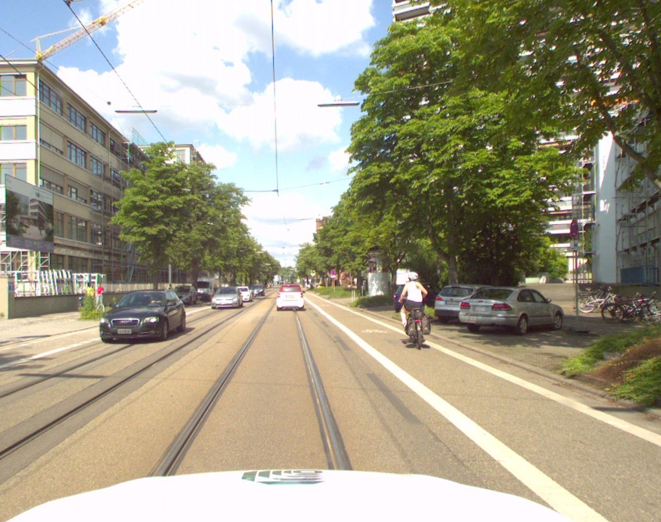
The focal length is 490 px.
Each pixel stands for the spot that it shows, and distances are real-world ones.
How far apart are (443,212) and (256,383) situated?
17.3 metres

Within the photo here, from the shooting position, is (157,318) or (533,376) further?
(157,318)

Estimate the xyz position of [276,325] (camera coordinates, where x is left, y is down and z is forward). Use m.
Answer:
(2.05, 2.34, 17.78)

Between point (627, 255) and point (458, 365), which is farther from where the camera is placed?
point (627, 255)

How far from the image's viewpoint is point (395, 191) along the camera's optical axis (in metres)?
26.4

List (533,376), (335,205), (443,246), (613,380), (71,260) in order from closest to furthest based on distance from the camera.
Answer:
(613,380) < (533,376) < (443,246) < (71,260) < (335,205)

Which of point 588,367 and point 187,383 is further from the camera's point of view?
point 588,367

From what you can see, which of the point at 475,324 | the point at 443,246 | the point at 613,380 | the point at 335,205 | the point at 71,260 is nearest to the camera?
the point at 613,380

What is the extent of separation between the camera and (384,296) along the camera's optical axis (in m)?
35.2

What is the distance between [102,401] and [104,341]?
7643mm

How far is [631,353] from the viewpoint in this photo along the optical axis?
24.7 ft

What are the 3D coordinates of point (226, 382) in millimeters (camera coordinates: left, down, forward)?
(1677, 1889, 7567)

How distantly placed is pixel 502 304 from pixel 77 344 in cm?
1195

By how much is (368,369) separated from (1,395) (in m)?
5.90

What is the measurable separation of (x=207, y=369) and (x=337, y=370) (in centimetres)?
231

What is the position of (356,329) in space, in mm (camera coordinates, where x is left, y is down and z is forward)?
(-759, 2278, 16663)

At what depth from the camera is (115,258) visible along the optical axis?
6060cm

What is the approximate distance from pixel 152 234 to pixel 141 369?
2254 cm

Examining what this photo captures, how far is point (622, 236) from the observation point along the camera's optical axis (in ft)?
112

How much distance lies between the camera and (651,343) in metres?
7.36

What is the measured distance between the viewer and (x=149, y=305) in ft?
51.7

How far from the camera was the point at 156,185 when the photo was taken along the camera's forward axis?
3152cm

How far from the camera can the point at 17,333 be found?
54.2 ft
